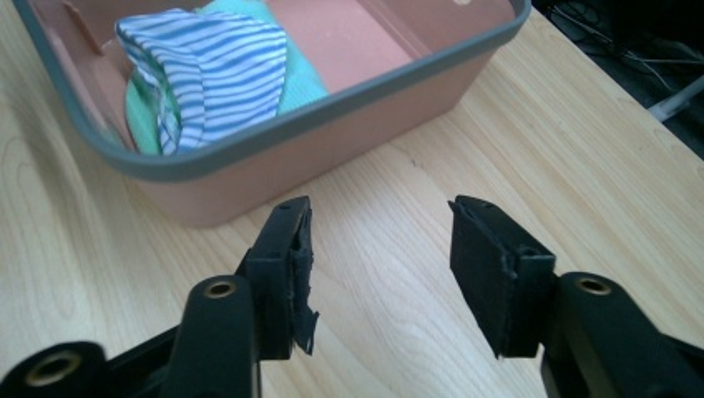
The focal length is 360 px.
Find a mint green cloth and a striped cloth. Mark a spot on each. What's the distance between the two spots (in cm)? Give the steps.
Mint green cloth: at (304, 87), depth ≈ 24.4 cm
Striped cloth: at (208, 57), depth ≈ 24.7 cm
Gap across the image ≈ 7.0 cm
Depth gap = 24.7 - 24.4 = 0.3 cm
Straight-line distance = sqrt(gap across the image^2 + depth gap^2) = sqrt(7.0^2 + 0.3^2) = 7.0 cm
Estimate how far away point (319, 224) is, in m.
0.236
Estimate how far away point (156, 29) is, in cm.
24.1
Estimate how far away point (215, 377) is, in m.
0.049
